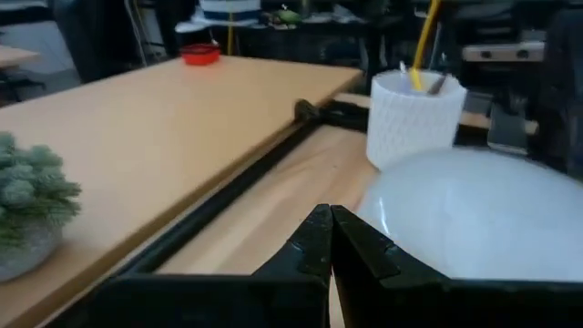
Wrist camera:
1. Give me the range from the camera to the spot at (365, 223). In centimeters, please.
8.6 centimeters
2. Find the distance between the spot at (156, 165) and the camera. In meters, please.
0.482 meters
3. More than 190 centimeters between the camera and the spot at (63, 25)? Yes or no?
no
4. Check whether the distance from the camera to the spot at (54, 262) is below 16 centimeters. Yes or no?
no
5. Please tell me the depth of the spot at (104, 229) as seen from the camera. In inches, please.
14.1 inches
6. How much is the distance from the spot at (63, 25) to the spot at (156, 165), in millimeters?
1325 millimeters
